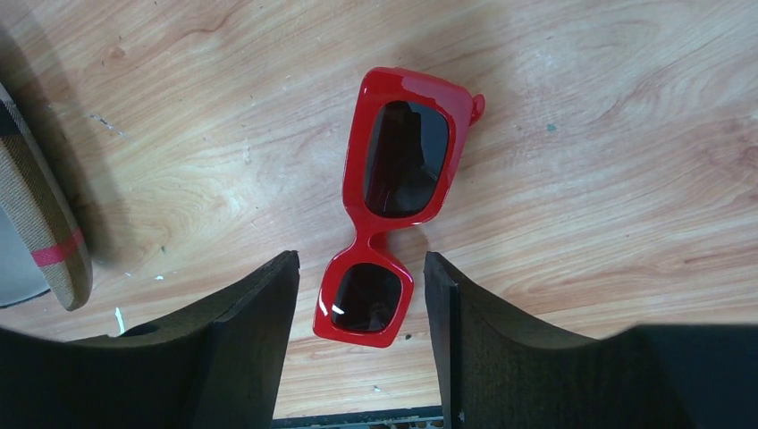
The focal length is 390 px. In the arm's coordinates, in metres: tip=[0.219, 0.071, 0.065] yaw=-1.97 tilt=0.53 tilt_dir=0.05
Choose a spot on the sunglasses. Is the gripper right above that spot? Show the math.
Sunglasses: at (394, 191)
Going straight down, the gripper lands at: (374, 239)
Error right in the image ≈ 0.008 m
Error up in the image ≈ 0.022 m
Image right, in the arm's axes = (cos(yaw), sin(yaw)) = (cos(-1.97), sin(-1.97)) = (-0.389, -0.921)
Image up, in the arm's axes = (-sin(yaw), cos(yaw)) = (0.921, -0.389)
Move = error right × image right + error up × image up = 0.008 × (-0.389, -0.921) + 0.022 × (0.921, -0.389) = (0.017, -0.016) m
Target = tip + move = (0.219, 0.071) + (0.017, -0.016) = (0.236, 0.055) m
Distance to move = √(0.017² + (-0.016)²) = 0.023 m
Lined up (within 0.02 m)? 0.023 ≥ 0.02, so no
